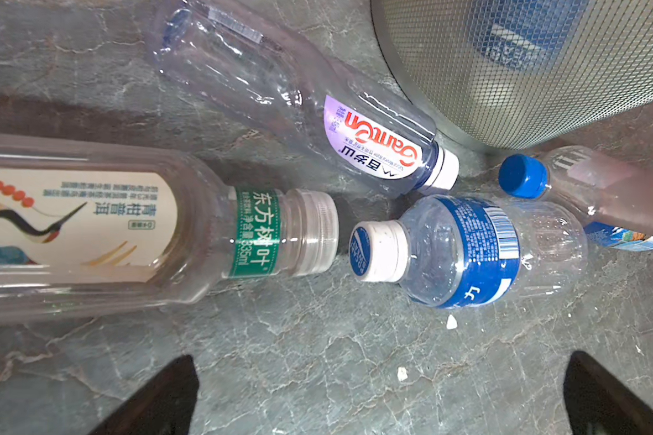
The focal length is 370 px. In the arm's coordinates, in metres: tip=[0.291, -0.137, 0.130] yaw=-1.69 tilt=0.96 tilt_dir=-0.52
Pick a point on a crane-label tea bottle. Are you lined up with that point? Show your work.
Crane-label tea bottle: pixel (25, 223)
Where the gripper would land if it went straight down: (262, 353)
Error right in the picture ≈ -0.092 m
Error up in the picture ≈ 0.040 m
Picture right, in the arm's axes = (cos(yaw), sin(yaw)) = (cos(-1.69), sin(-1.69)) = (-0.119, -0.993)
Picture up, in the arm's axes = (-sin(yaw), cos(yaw)) = (0.993, -0.119)
Move = error right × picture right + error up × picture up = -0.092 × (-0.119, -0.993) + 0.040 × (0.993, -0.119) = (0.051, 0.087) m
Target = tip + move = (0.291, -0.137) + (0.051, 0.087) = (0.342, -0.050) m
Length of the move = √(0.051² + 0.087²) = 0.101 m
Lined up (within 0.02 m)? 0.101 ≥ 0.02, so no
